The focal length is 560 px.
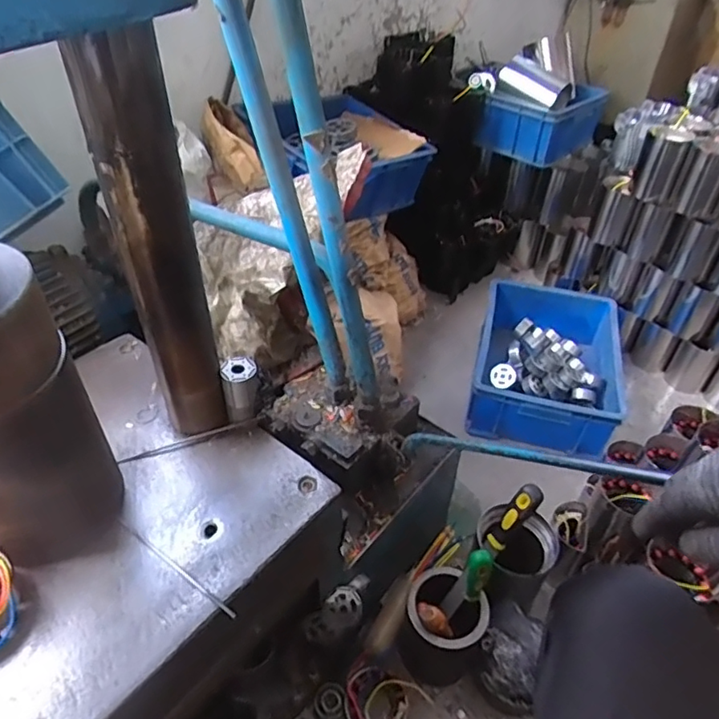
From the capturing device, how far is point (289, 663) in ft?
2.430

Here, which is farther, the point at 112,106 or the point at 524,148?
the point at 524,148

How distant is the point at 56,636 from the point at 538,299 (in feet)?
4.030

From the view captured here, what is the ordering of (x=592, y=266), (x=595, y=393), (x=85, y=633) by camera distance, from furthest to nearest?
(x=592, y=266), (x=595, y=393), (x=85, y=633)

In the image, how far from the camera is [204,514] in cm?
55.1

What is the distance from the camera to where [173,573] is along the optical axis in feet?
1.652

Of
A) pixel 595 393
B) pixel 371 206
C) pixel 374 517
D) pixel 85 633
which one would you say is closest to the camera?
pixel 85 633

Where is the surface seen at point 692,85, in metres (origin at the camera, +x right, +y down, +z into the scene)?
(0.874, -0.718, 1.478)

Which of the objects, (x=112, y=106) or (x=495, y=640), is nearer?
(x=112, y=106)

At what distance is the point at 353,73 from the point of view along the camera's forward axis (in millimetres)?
1485

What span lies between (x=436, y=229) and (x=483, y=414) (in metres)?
0.612

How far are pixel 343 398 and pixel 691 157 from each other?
940 millimetres

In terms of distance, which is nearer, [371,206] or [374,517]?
[374,517]

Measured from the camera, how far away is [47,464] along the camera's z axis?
0.461 m

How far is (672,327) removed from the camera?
4.408 ft

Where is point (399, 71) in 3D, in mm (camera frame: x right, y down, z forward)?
(97, -702, 1372)

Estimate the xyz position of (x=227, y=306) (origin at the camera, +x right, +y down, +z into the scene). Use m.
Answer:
(-0.191, -0.077, 0.816)

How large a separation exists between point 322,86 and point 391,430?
104.7 cm

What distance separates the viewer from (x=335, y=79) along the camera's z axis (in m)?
1.441

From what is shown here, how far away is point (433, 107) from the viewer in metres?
1.413

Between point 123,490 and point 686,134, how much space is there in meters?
1.282

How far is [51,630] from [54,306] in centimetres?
47.9

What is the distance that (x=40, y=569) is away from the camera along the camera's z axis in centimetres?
50.5
